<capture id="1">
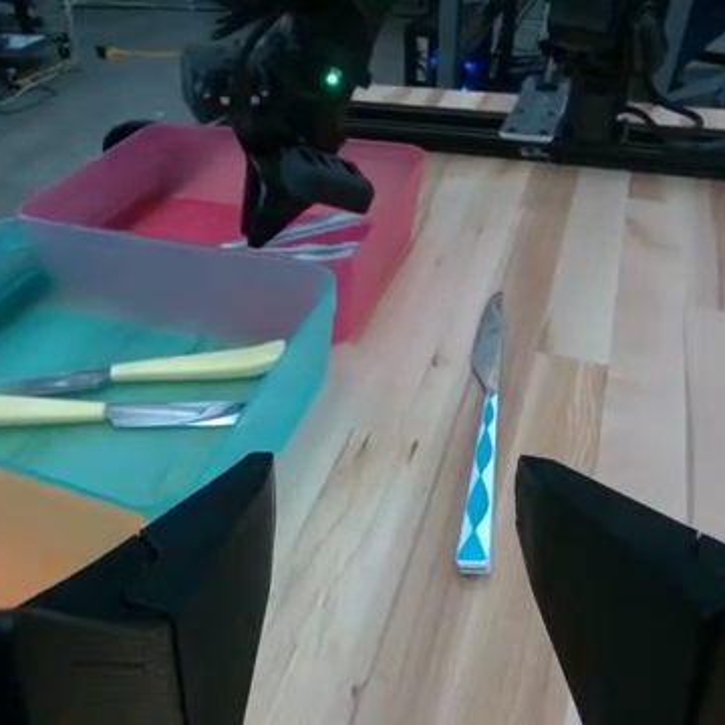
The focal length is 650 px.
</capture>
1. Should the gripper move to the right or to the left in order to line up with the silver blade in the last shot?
right
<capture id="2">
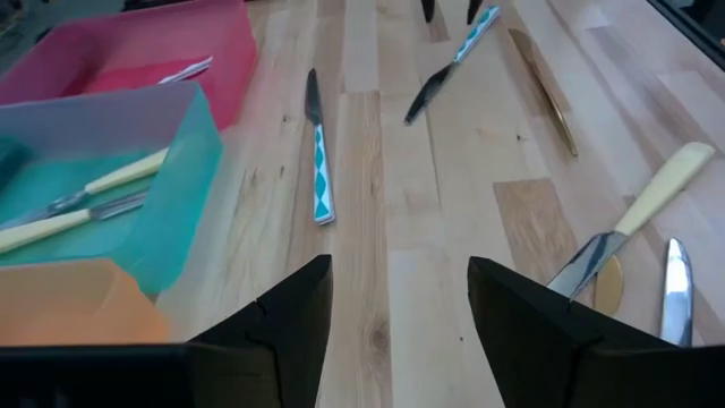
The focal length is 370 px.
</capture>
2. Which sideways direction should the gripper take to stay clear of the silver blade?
left
